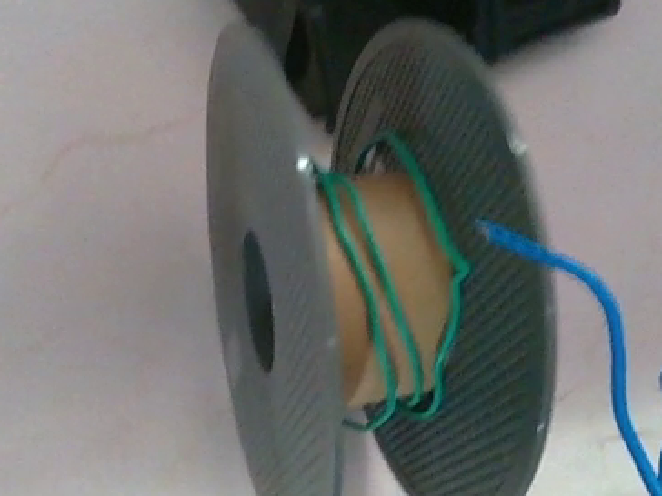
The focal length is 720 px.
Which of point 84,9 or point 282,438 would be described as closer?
point 282,438

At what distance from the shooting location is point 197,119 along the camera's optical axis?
41.6 cm

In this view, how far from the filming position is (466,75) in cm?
22.4

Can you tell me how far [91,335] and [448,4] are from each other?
0.284 meters

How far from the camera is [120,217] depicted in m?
0.380

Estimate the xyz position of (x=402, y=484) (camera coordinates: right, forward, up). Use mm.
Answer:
(32, 311, -105)

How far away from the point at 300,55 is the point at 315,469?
260 millimetres

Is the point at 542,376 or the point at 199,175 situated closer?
the point at 542,376

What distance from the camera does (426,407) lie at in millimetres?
275

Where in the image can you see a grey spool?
(280,360)

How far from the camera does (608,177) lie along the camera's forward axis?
468 mm

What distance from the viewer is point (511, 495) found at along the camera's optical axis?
0.220m

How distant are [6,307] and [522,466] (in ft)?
0.844

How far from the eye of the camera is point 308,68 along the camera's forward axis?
1.300ft

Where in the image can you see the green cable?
(390, 295)

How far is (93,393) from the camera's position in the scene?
339mm

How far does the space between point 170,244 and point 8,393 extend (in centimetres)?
10.8

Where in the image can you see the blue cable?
(617,395)

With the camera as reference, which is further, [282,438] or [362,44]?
[362,44]

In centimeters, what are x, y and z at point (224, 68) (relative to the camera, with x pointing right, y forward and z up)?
(-3.7, 25.6, 6.3)
